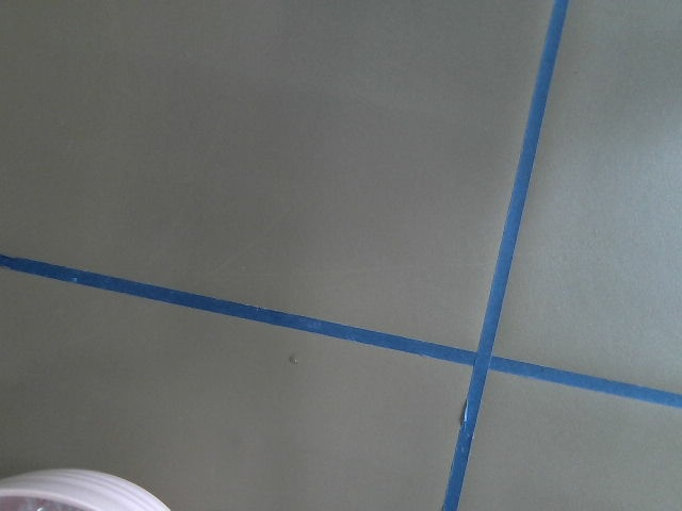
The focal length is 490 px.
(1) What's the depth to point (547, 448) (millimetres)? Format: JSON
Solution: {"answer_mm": 347}
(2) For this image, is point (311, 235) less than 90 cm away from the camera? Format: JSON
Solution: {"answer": true}
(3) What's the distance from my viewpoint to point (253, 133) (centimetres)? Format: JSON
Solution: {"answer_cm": 34.1}
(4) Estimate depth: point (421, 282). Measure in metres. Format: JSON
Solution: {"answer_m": 0.344}
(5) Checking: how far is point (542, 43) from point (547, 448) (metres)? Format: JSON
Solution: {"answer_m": 0.285}
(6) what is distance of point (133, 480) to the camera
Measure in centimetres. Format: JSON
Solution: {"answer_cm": 34.2}
